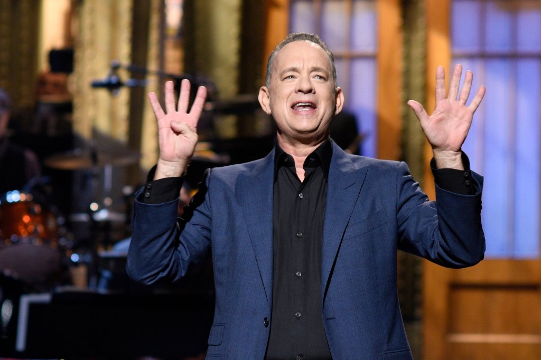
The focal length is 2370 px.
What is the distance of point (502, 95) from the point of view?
1672cm

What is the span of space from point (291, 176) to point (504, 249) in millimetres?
11375

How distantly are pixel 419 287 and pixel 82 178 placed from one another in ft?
8.51

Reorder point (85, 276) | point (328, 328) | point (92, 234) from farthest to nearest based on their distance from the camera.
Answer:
point (85, 276), point (92, 234), point (328, 328)

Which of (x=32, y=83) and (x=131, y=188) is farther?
(x=32, y=83)

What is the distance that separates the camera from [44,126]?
1680 cm

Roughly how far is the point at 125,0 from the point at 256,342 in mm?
10900

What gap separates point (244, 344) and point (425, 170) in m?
11.8

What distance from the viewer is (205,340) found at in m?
9.45

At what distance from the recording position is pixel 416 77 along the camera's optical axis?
55.0ft

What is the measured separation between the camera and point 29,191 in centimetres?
1412

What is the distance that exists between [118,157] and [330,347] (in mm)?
8390

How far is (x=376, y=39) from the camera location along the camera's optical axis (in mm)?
16975

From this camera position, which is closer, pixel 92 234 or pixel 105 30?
pixel 92 234

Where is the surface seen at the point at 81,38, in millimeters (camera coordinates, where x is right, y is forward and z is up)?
(-1255, 15772, 940)

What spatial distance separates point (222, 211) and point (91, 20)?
34.8 ft

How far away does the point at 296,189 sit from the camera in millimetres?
5251

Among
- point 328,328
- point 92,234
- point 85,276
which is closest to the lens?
point 328,328

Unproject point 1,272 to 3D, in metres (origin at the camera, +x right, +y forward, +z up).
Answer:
(-1.34, 11.85, -0.46)

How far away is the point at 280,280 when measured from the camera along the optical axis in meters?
5.09

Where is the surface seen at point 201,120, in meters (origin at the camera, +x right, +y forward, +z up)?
(-0.40, 13.67, 0.34)

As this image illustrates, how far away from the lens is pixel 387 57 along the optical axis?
16.9m

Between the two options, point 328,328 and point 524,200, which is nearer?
point 328,328
